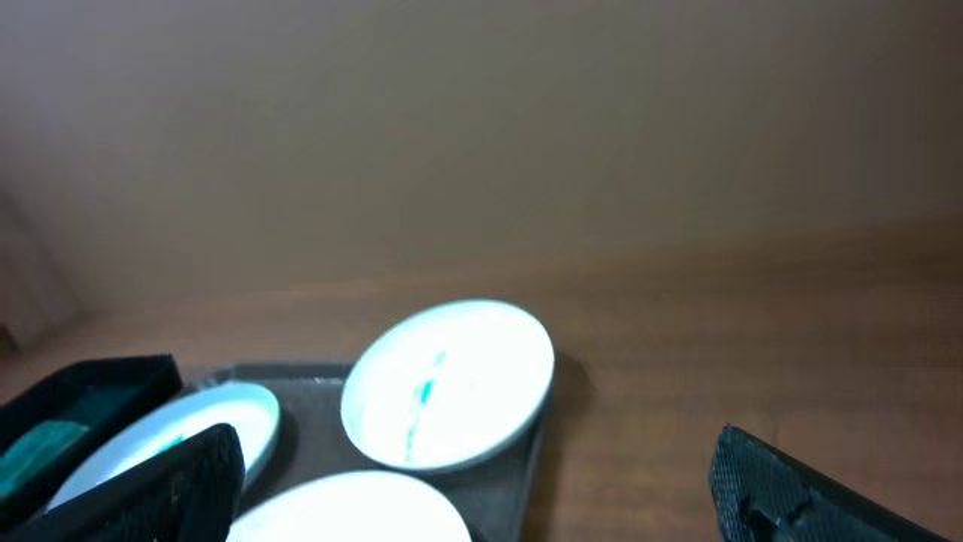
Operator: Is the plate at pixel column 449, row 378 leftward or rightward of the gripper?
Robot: left
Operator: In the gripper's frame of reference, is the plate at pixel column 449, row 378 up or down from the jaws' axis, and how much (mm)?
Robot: down: 193 mm
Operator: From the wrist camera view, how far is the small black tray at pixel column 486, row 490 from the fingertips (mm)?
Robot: 261 mm
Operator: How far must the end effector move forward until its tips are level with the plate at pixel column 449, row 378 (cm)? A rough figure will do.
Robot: 28 cm
